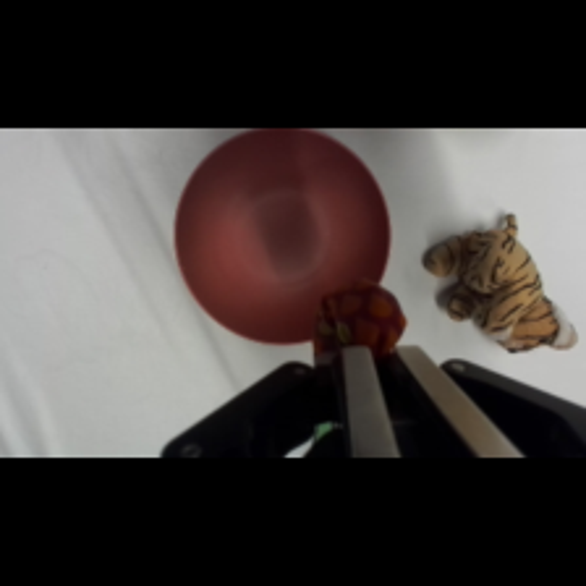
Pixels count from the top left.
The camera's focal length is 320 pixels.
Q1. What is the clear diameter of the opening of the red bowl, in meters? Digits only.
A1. 0.161

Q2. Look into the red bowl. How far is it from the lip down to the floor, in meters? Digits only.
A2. 0.055

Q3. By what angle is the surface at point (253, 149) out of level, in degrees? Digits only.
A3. 70

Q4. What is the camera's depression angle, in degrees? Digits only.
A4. 77

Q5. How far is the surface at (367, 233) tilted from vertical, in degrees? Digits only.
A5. 28

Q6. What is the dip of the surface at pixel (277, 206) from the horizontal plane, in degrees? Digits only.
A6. 1

